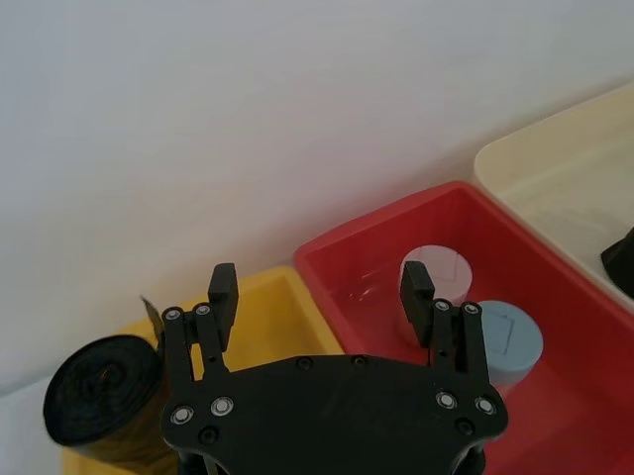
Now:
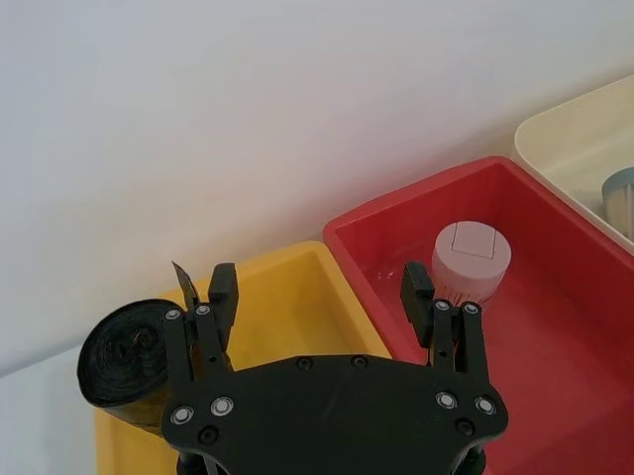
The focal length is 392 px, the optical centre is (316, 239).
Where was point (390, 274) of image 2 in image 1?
[360, 297]
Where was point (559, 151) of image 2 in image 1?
[515, 176]
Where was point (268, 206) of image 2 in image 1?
[239, 232]
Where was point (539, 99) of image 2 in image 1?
[495, 127]
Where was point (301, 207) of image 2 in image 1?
[271, 233]
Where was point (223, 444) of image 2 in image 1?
on the gripper
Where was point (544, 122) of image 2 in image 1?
[500, 149]
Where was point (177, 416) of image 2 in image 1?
on the gripper
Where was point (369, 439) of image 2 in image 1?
on the gripper
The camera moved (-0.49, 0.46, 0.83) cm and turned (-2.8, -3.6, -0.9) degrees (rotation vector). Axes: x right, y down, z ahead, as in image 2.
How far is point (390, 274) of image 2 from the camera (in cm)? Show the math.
Match in image 1: (360, 297)
Lens distortion: small
With the camera's turn undone = (360, 297) rotated by (2.8, 3.6, 0.9) degrees = (384, 279)
Shift in x = 384 − 390 = -6 px, too small to triangulate
Depth by eye ≈ 35.4 cm
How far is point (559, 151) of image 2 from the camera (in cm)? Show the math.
Match in image 1: (515, 176)
Lens distortion: small
With the camera's turn undone = (515, 176) rotated by (2.8, 3.6, 0.9) degrees = (550, 157)
Shift in x = 550 − 559 = -9 px, too small to triangulate
Depth by eye ≈ 41.2 cm
